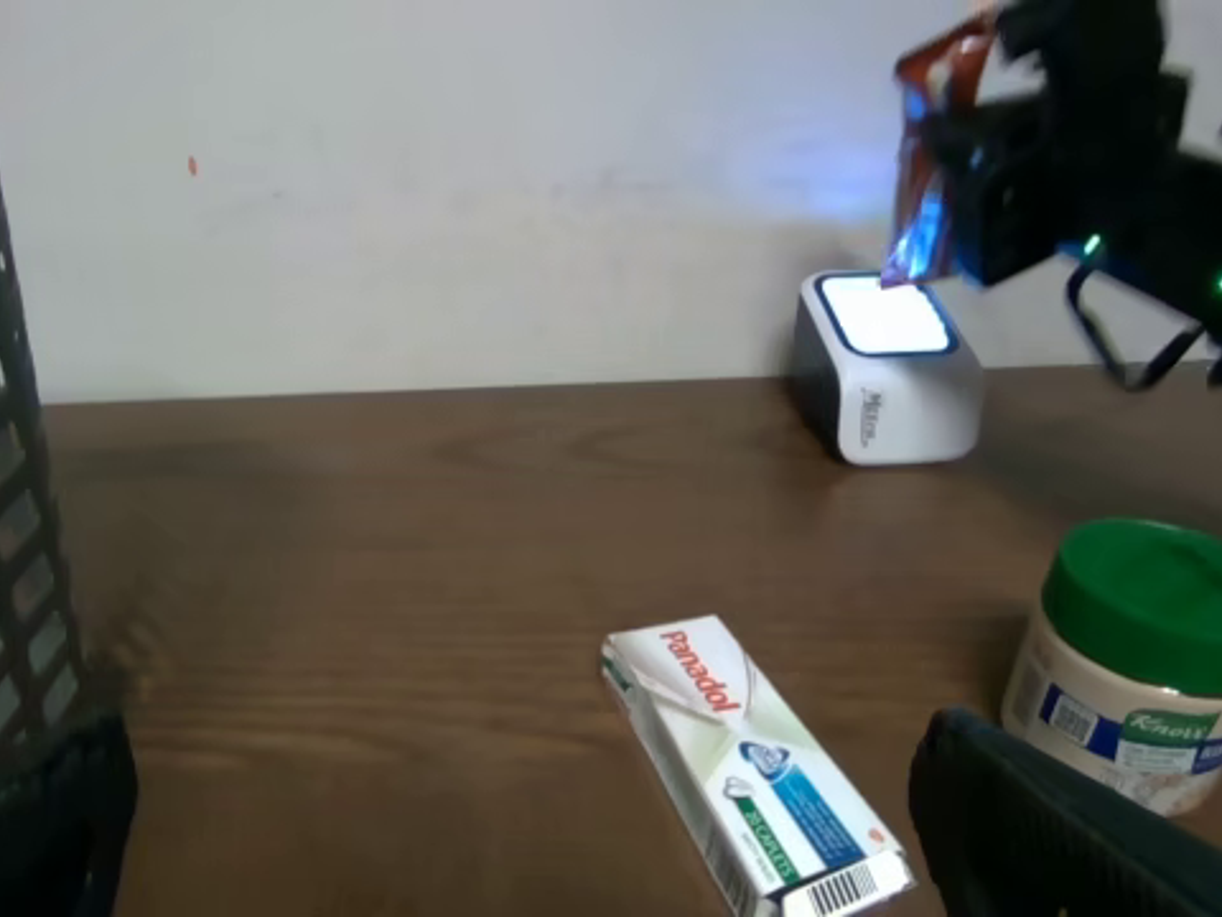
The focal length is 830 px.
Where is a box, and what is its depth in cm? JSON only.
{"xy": [800, 849], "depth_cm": 25.0}
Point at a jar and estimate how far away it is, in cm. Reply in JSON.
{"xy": [1167, 615], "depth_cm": 25.5}
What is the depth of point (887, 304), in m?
0.53
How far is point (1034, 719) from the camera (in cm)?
29.4
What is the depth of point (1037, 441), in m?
0.53
